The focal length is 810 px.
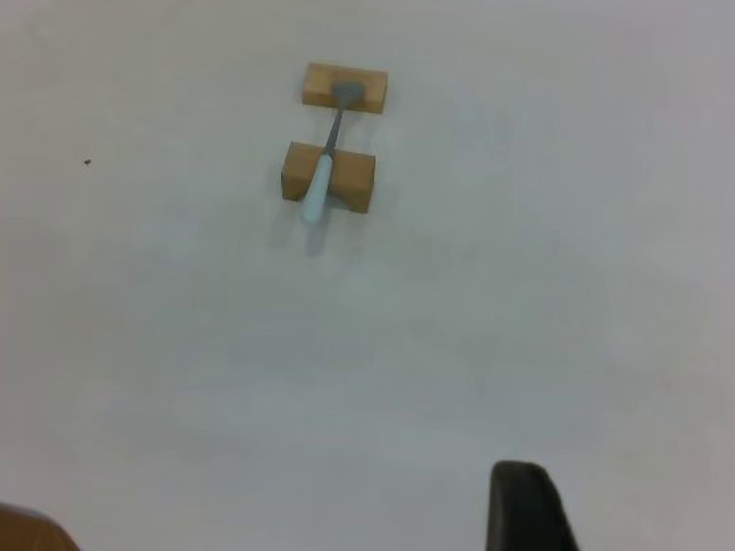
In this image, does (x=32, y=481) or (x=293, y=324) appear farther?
(x=293, y=324)

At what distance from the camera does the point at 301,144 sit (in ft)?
1.85

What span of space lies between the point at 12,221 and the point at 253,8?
0.844 ft

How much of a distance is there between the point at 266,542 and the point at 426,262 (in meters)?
0.21

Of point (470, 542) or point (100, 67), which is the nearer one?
point (470, 542)

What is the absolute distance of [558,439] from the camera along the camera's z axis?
1.603ft

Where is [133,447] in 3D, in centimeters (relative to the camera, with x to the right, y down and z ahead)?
(-13.6, 10.1, 46.8)

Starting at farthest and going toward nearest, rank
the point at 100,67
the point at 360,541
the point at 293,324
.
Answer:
the point at 100,67, the point at 293,324, the point at 360,541

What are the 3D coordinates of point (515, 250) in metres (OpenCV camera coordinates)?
(0.101, -0.017, 0.555)

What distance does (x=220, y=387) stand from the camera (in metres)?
0.49

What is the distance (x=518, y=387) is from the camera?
50.4 cm

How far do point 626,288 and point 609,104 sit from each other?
16.1 centimetres

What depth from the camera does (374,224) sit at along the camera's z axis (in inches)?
21.99

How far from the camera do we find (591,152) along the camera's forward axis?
23.73 inches

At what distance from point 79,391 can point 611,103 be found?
435mm

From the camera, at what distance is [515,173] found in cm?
58.8

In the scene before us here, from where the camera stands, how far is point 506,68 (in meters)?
0.64

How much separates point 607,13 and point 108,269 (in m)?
0.45

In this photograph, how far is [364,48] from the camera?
25.27 inches

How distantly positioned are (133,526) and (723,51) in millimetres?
564

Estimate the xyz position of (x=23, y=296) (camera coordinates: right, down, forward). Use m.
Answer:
(-0.220, 0.013, 0.513)

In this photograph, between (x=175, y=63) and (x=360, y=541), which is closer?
(x=360, y=541)

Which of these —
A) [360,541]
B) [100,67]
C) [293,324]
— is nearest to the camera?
[360,541]
